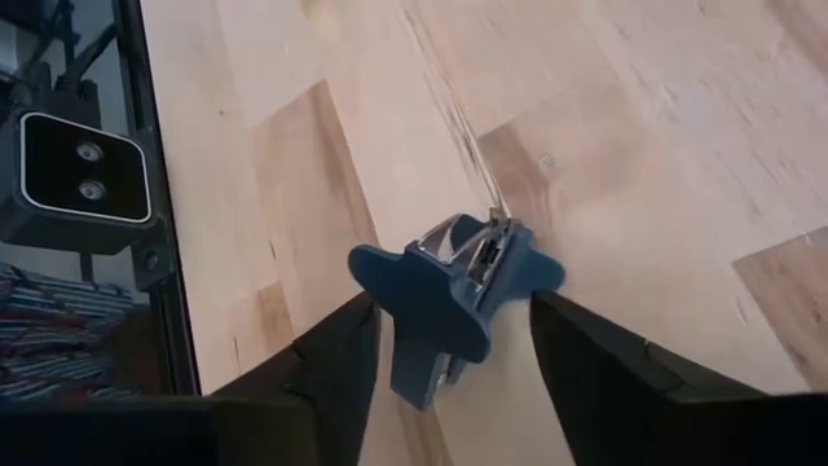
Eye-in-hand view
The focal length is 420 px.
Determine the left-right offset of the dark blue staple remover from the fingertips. About 0.6 centimetres left, I think.
